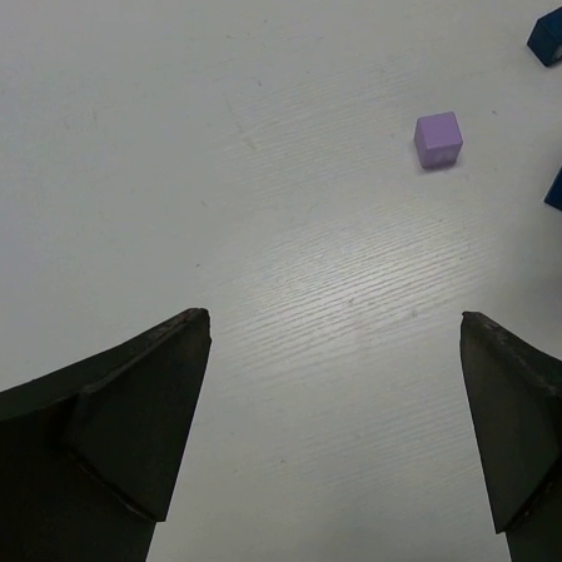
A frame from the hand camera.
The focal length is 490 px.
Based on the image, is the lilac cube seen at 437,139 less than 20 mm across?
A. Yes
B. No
B

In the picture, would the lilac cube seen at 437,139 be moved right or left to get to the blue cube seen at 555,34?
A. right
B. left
A

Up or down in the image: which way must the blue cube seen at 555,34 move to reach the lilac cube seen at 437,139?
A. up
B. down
B

